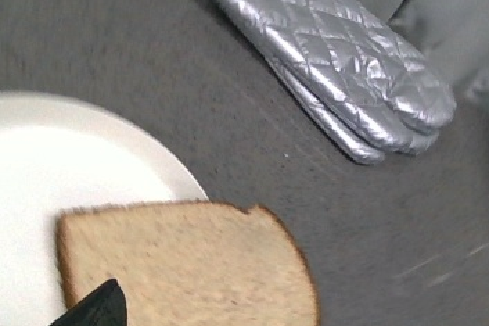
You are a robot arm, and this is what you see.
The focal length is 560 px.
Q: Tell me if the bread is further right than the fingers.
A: No
